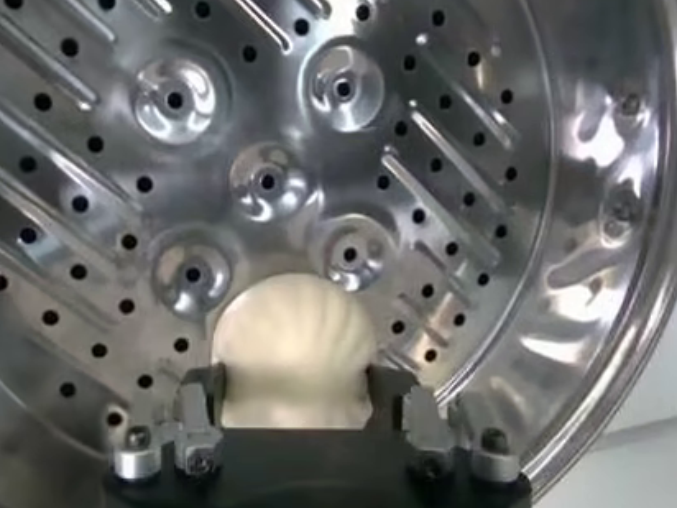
Which one's further back, the point at column 528, row 304 or the point at column 244, row 352? point at column 528, row 304
Does the point at column 483, row 316 appear deeper in the image than the point at column 147, row 280? yes
In this picture, how far from the camera is the point at column 171, row 275? (Unit: centimetres) Digits only. 22.6
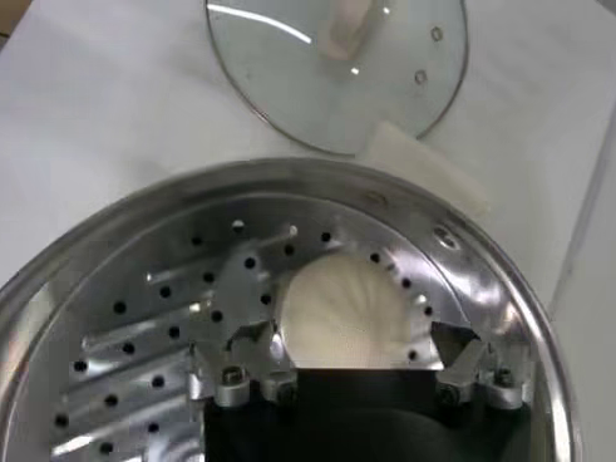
Which one's further back, the point at column 341, row 225 or the point at column 178, row 118? point at column 178, row 118
Does the point at column 456, row 445 appear deeper in the image than the point at column 560, row 207? no
In this picture, how far from the camera is the point at column 300, row 283? (Unit: centimetres) Digits only. 24.4
